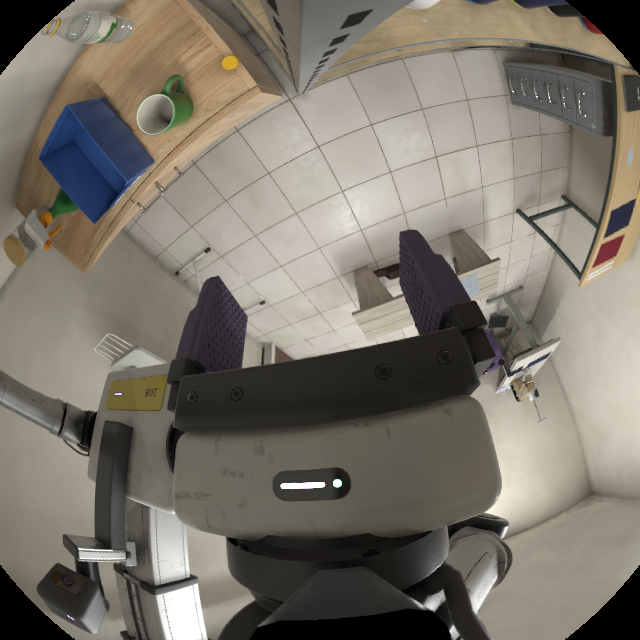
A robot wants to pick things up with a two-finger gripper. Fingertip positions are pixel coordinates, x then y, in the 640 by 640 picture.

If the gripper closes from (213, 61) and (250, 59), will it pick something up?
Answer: Yes

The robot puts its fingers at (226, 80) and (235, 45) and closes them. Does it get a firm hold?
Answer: Yes

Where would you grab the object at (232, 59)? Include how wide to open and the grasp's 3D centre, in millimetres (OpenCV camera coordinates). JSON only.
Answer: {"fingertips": [[222, 74], [239, 51]], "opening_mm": 55, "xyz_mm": [-161, -463, 237]}

